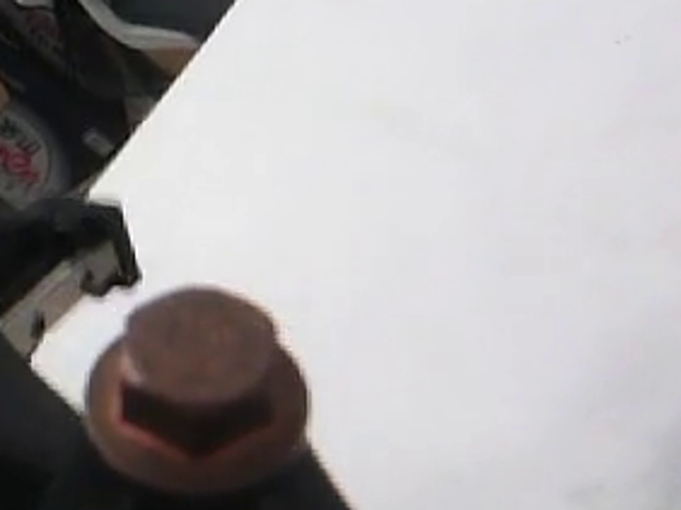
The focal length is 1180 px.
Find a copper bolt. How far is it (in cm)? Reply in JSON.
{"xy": [199, 395], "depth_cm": 9.9}
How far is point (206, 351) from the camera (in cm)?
10.3
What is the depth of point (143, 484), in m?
0.099
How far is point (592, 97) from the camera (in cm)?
50.7
